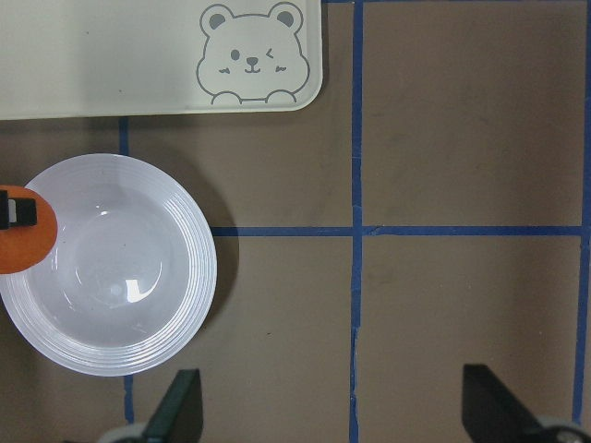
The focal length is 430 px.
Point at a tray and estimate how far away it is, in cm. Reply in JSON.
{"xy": [78, 57], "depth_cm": 43.7}
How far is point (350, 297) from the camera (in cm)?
45.2
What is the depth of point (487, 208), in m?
0.44
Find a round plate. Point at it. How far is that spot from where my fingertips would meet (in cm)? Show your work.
Where the fingertips would meet: at (329, 378), depth ~ 16.0 cm
Round plate: at (120, 294), depth ~ 44.9 cm
Ahead = object depth - fingertip depth = 44.9 - 16.0 = 28.9 cm
Right of the fingertips ~ -20.1 cm
Down from the fingertips ~ 2.0 cm
Straight-line distance = sqrt(ahead**2 + right**2 + down**2) = sqrt(28.9**2 + (-20.1)**2 + 2.0**2) = 35.3 cm
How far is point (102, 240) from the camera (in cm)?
44.5
